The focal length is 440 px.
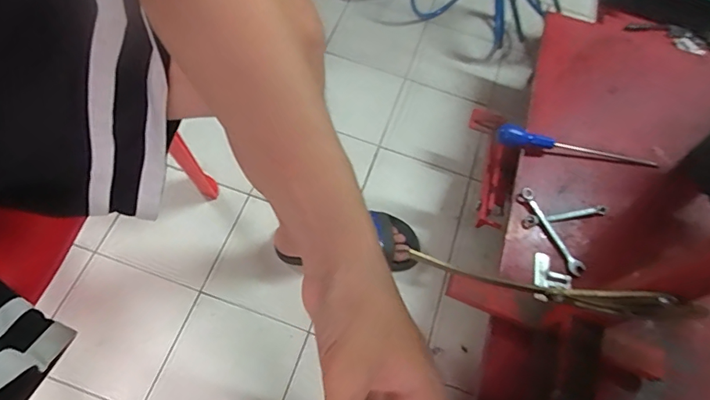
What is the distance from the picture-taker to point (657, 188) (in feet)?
2.279

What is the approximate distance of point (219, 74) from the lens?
0.936ft

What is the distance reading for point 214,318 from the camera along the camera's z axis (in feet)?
2.461

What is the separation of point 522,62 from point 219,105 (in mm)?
916

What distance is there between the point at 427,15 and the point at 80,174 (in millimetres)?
894

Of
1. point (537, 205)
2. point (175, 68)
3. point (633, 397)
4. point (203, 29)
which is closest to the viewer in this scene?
point (203, 29)

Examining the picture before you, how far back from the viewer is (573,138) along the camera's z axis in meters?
0.806

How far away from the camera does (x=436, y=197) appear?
2.928 ft

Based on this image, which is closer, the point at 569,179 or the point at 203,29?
the point at 203,29

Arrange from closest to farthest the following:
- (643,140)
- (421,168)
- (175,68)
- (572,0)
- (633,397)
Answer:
(175,68), (633,397), (643,140), (421,168), (572,0)

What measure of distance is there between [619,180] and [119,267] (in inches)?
33.35

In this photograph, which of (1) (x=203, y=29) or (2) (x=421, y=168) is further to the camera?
(2) (x=421, y=168)

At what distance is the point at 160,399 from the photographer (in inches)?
27.19

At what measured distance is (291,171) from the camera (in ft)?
0.864

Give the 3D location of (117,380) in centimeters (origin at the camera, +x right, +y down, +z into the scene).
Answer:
(-37.2, 28.2, 69.6)

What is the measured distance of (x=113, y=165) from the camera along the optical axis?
0.405 m

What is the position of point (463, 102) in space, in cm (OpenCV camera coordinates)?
(24.0, -21.5, 97.8)

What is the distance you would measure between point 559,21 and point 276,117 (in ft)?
2.658

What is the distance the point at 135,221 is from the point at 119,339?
206 millimetres

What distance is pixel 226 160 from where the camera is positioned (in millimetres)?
844

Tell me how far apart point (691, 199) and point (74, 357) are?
3.180ft

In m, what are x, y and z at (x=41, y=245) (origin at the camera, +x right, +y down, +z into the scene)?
(-0.277, 0.040, 0.394)

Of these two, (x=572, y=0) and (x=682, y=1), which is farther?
(x=572, y=0)
